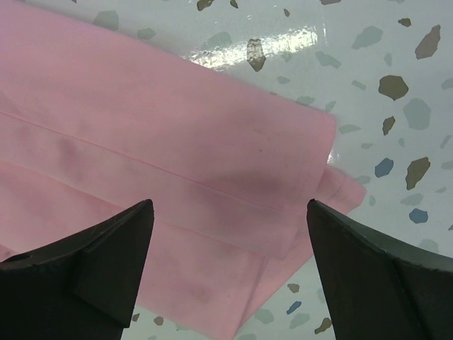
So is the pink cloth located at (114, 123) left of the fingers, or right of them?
left
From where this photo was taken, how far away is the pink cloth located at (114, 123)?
roughly 0.185 meters
